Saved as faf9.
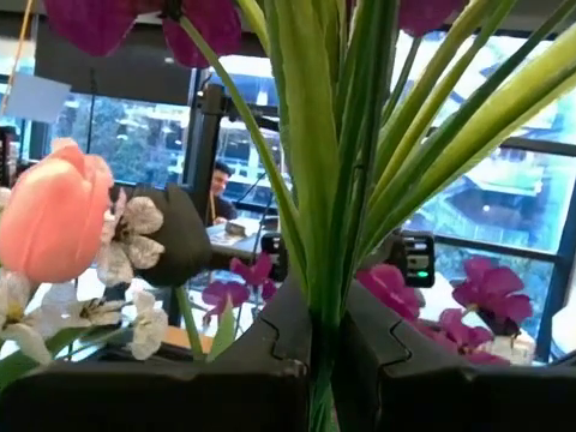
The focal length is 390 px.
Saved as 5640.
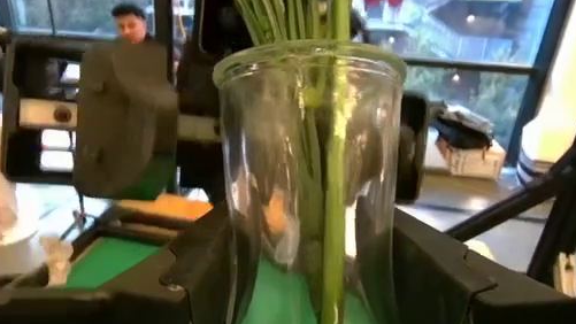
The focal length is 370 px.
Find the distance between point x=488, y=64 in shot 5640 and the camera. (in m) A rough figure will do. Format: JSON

{"answer_m": 3.1}

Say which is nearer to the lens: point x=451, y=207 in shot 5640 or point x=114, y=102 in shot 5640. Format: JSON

{"answer": "point x=114, y=102 in shot 5640"}

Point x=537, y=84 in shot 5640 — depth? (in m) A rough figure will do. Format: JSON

{"answer_m": 3.0}

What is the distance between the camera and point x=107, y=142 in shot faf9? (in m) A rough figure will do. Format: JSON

{"answer_m": 3.3}

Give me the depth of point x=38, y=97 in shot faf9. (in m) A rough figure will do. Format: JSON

{"answer_m": 3.0}

